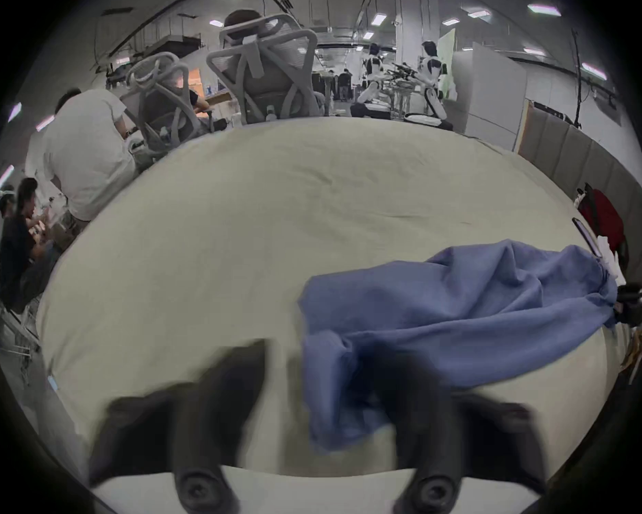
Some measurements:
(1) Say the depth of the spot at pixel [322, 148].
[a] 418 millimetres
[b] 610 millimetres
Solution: [a]
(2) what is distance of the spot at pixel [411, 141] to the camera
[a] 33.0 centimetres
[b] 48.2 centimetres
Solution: [b]
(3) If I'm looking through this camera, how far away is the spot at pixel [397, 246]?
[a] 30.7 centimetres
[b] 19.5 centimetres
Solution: [b]
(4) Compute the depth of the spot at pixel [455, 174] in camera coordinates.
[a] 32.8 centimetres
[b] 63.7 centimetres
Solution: [a]
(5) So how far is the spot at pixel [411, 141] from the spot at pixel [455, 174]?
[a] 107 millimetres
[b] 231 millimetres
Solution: [b]
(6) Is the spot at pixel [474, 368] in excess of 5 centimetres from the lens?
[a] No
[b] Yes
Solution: [b]
